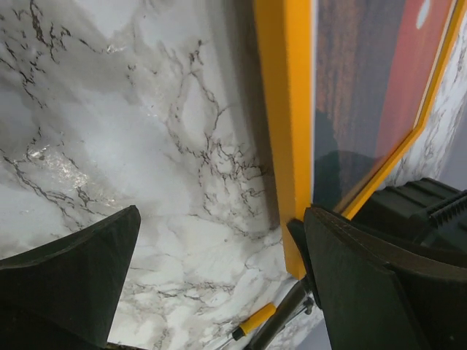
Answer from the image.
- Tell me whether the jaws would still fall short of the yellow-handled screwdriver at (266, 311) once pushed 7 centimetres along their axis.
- No.
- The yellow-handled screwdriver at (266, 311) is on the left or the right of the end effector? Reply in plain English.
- Measured against the claw, the yellow-handled screwdriver at (266, 311) lies right.
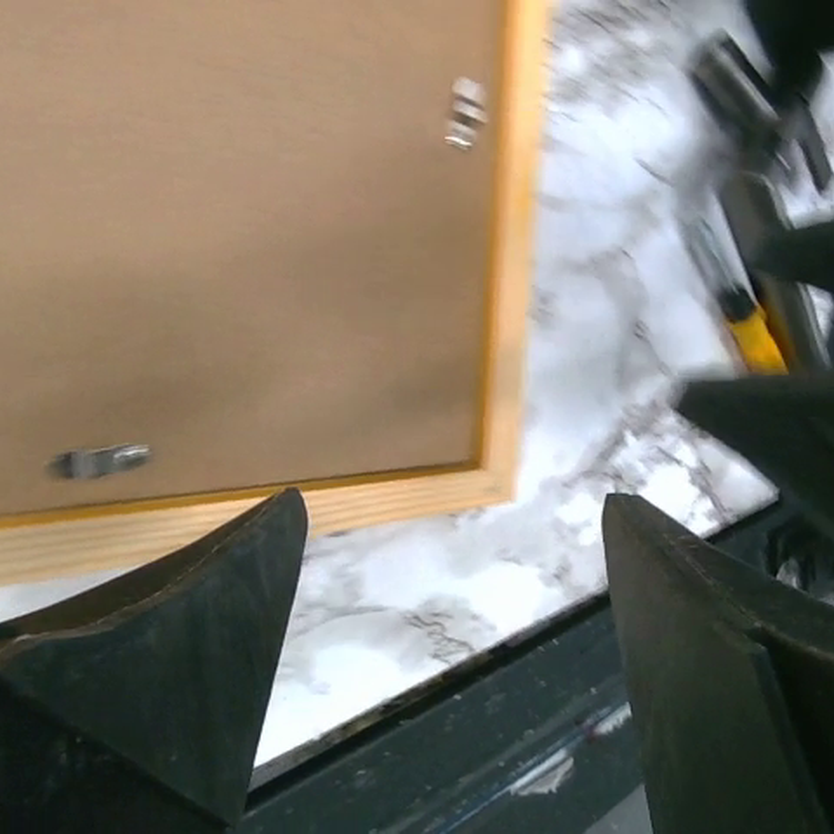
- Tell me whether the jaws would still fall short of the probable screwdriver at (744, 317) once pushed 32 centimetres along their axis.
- No.
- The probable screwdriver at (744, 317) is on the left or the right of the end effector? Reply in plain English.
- Measured against the claw, the probable screwdriver at (744, 317) lies right.
